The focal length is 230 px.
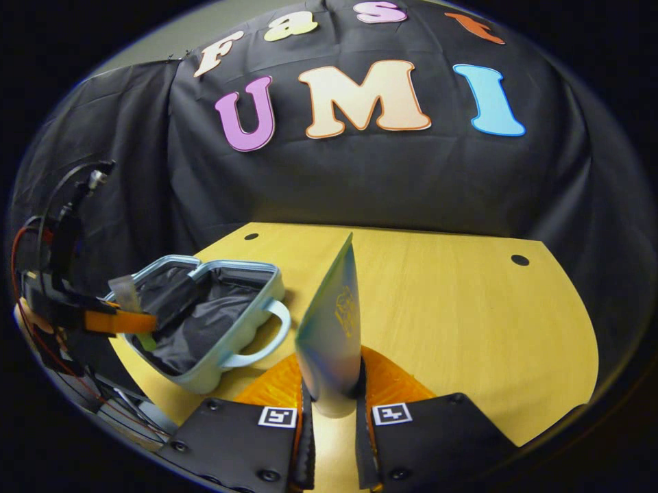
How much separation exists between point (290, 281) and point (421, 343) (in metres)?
0.326

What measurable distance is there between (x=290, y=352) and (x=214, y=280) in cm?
30.6

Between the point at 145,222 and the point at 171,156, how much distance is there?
0.415m

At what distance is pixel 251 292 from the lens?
456 millimetres

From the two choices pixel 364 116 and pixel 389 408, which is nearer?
pixel 389 408

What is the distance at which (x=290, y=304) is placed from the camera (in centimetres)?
43.1

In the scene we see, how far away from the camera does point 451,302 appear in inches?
14.41

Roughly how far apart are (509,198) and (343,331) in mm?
704

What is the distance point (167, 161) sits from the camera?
782mm

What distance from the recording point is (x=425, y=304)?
1.239 ft

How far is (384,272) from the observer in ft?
1.609

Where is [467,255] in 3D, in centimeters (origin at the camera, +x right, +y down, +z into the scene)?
(36.6, 2.3, 50.0)

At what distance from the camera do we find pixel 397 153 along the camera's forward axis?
0.556 metres

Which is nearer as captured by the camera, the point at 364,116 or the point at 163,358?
the point at 163,358

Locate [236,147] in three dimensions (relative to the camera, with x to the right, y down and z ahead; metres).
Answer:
(-0.348, -0.423, 0.695)

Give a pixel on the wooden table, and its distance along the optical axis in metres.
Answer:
(455,315), 0.335 metres

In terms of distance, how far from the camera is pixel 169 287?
1.266 feet

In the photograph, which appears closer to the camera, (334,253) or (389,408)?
(389,408)

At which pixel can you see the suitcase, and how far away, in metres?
(249, 322), 0.328 metres
